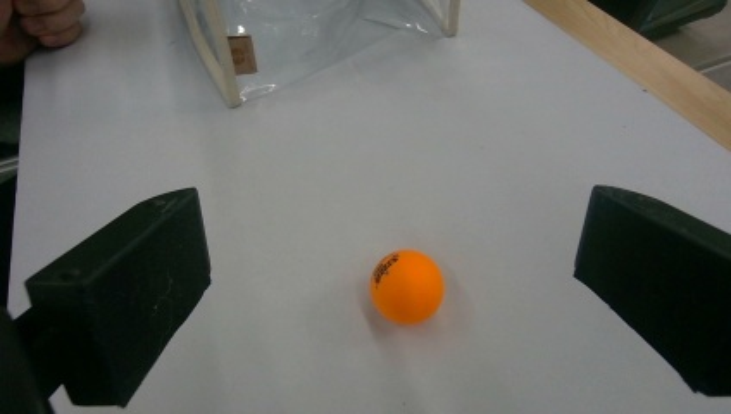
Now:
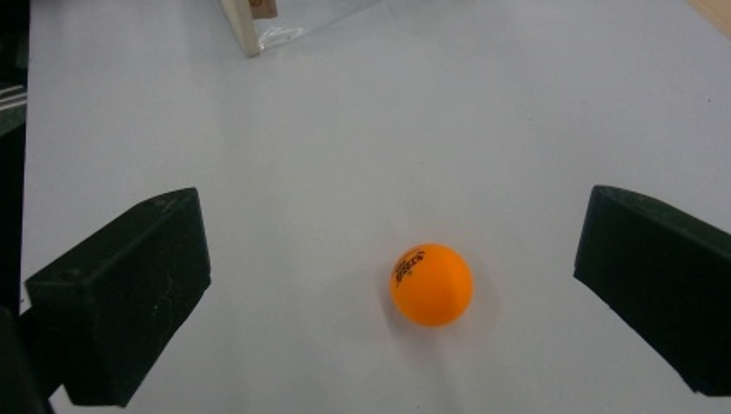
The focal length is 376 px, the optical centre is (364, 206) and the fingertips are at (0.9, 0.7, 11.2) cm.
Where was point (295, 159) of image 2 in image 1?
[276, 190]
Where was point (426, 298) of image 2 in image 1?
[403, 295]
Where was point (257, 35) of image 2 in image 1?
[239, 88]
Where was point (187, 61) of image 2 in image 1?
[173, 113]
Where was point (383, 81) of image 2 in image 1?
[353, 123]
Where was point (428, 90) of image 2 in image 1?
[393, 129]
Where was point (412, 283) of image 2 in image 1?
[390, 282]
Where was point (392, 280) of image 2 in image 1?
[371, 283]
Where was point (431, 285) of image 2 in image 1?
[407, 283]
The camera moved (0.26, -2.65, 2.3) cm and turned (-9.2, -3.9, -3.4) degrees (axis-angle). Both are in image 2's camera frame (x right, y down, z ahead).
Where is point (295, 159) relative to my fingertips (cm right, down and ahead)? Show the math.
In image 1: (276, 190)
Lens distortion: small
Without the rotation = (276, 190) rotated by (9.2, 3.9, 3.4) degrees = (304, 125)
Shift in y = 125 - 159 = -34 px
Pixels from centre = 125 - 206 = -81 px
Depth = (focal length · move down - pixels from centre · move ahead) / shift = (376 · (-2.65) - (-81) · 2.3) / (-34) = (-996.4 - (-186.3)) / (-34) = -810.1 / (-34) = 23.8 cm
Right of the camera = (x - centre x) · depth / focal length = (295 - 364) · 23.8 / 376 = -4.4 cm
Down from the camera = (y - centre y) · depth / focal length = (159 - 206) · 23.8 / 376 = -3.0 cm
Offset = (right, down, depth) - fingertips = (-4.4, -3.0, 23.8) - (0.9, 0.7, 11.2) = (-5.3, -3.7, 12.6) cm
Between the fingers? no
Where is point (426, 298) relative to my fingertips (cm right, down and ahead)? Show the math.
In image 1: (403, 295)
Lens distortion: small
Without the rotation = (403, 295) rotated by (9.2, 3.9, 3.4) degrees = (424, 236)
Shift in y = 236 - 298 = -62 px
Pixels from centre = 236 - 206 = 30 px
Depth = (focal length · move down - pixels from centre · move ahead) / shift = (376 · (-2.65) - 30 · 2.3) / (-62) = (-996.4 - 69) / (-62) = -1065.4 / (-62) = 17.2 cm
Right of the camera = (x - centre x) · depth / focal length = (426 - 364) · 17.2 / 376 = 2.8 cm
Down from the camera = (y - centre y) · depth / focal length = (298 - 206) · 17.2 / 376 = 4.2 cm
Offset = (right, down, depth) - fingertips = (2.8, 4.2, 17.2) - (0.9, 0.7, 11.2) = (1.9, 3.5, 6.0) cm
Between the fingers? no
